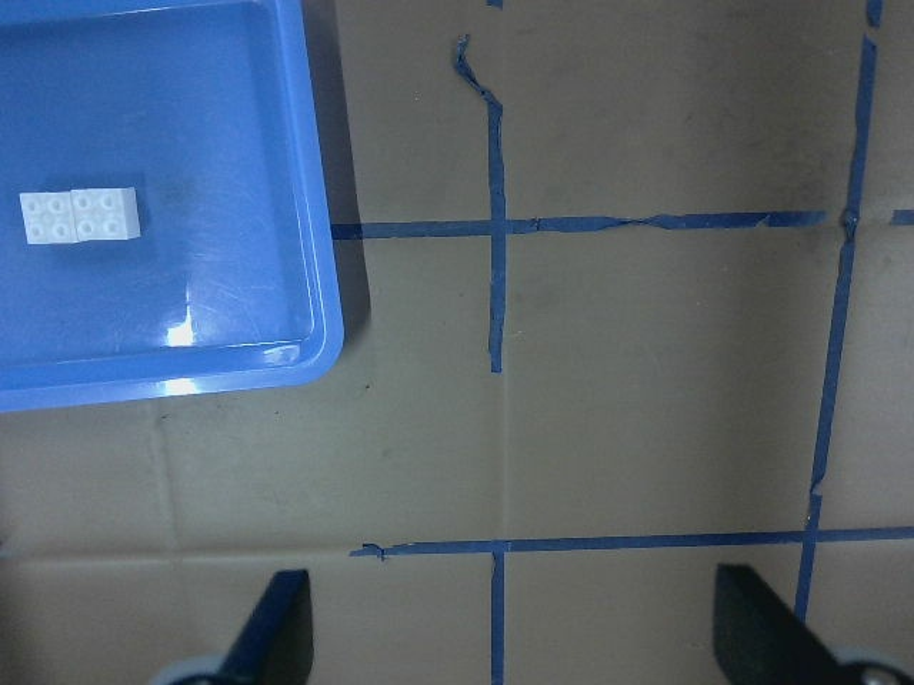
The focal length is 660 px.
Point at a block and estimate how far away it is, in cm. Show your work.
Position in the image: (46, 210)
Opposite edges: (23, 218), (73, 218)
Size in pixels = 73 - 23 = 50 px
True size: about 3.2 cm
Distance = focal length * true size / size in pixels = 660 * 3.2 / 50 = 42.2 cm
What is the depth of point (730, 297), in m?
0.456
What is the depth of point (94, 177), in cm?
43.1
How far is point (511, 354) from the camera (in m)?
0.464
